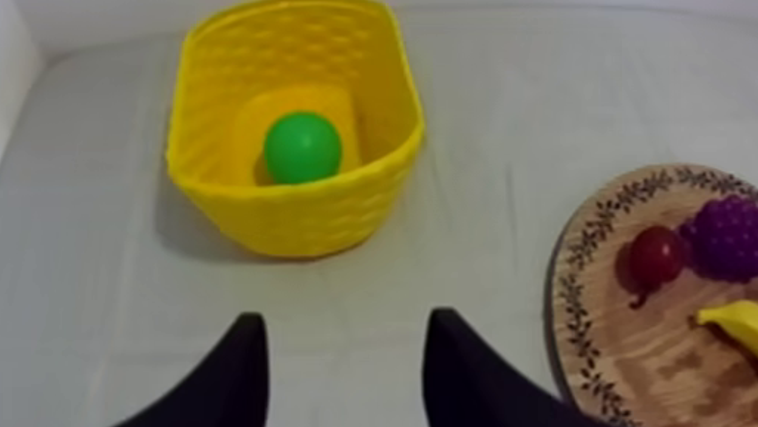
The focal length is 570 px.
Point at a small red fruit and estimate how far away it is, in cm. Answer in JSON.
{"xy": [655, 254], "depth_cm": 40.2}
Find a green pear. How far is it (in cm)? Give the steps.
Location: (305, 147)
Edges: (263, 150), (341, 143)
Apparent size = √((341 - 263)² + (150 - 143)²) = 78 px
Actual size ≈ 6.6 cm
Depth = focal length · actual size / apparent size = 570 · 6.6 / 78 = 48.2 cm
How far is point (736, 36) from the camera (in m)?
0.609
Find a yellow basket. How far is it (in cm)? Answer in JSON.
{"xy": [285, 219], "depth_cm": 41.9}
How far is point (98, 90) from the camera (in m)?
0.637
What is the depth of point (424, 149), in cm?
55.3
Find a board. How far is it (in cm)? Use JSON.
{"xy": [647, 368], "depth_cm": 39.7}
